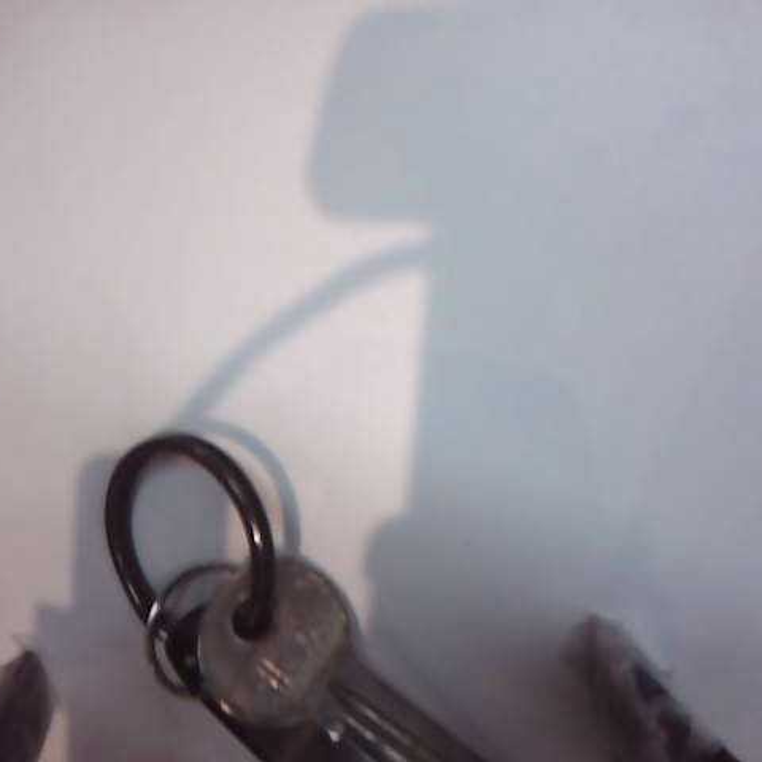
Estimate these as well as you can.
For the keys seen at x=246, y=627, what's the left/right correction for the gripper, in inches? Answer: Left: 0.5 in
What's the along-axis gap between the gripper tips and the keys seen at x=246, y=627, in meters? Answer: 0.010 m
